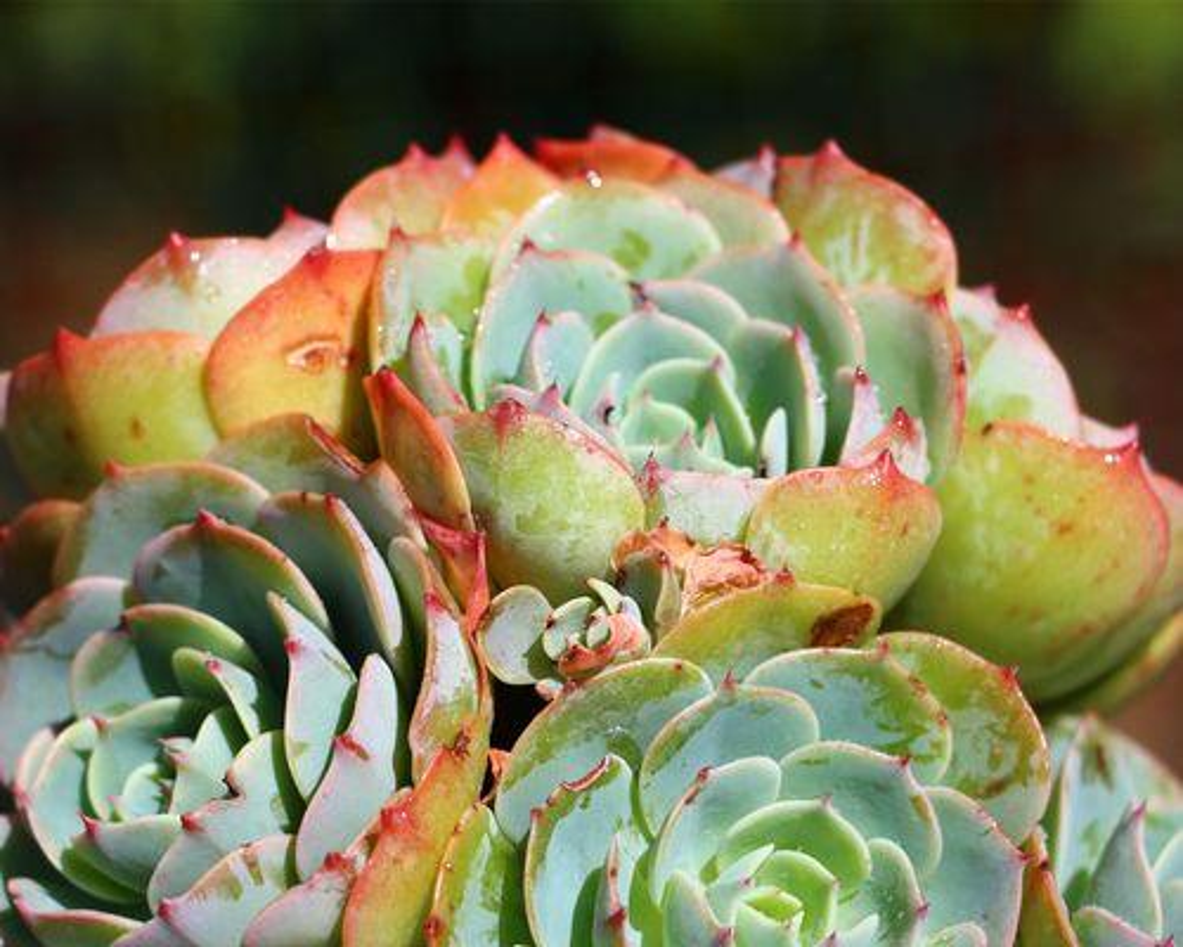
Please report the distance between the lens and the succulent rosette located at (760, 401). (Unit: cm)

32.5 centimeters

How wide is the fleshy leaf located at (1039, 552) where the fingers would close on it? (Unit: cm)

2.4 centimeters

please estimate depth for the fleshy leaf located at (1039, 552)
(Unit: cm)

32.6 centimeters

